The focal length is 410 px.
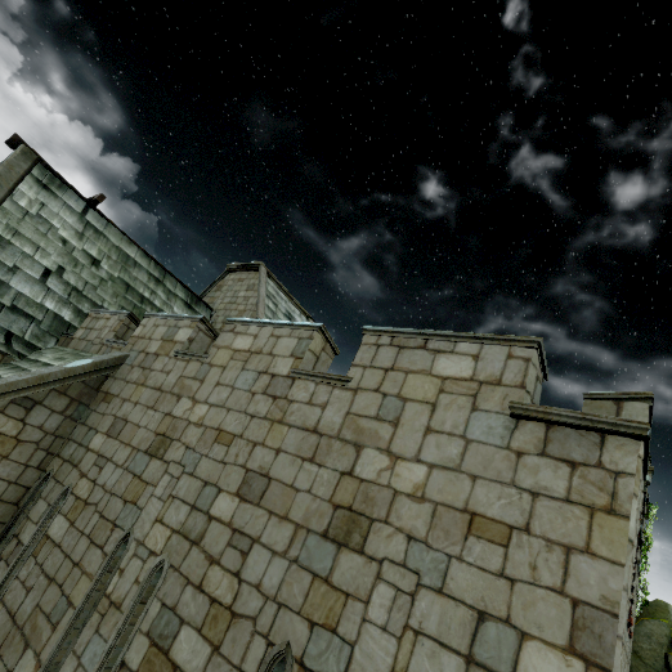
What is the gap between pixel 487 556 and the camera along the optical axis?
140 inches

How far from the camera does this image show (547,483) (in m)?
3.66

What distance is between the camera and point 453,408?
454 cm

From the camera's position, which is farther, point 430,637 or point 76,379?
point 76,379

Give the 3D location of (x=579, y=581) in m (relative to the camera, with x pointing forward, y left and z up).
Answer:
(3.15, -1.92, -1.93)

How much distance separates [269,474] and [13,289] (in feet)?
33.8

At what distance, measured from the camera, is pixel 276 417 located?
5.85 metres

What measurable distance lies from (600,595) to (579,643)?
37cm

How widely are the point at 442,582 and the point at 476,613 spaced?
361 mm

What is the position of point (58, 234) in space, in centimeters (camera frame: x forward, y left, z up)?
(1332, 875, 317)

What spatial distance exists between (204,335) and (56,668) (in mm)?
5503

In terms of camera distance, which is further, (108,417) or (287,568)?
(108,417)

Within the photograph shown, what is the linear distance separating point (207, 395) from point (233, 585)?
307cm

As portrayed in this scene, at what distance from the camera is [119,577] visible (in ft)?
18.4

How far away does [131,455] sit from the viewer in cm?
704

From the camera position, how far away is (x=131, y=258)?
15868 mm

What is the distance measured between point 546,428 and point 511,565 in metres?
1.29

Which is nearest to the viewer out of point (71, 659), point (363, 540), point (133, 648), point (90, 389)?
point (363, 540)

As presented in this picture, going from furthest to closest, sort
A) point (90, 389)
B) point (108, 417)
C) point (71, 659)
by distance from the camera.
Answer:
point (90, 389), point (108, 417), point (71, 659)

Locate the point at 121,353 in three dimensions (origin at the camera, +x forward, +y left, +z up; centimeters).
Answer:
(928, 475, -41)

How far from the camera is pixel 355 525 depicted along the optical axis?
171 inches

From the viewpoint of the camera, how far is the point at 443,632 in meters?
3.41

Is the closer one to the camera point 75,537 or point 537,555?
point 537,555
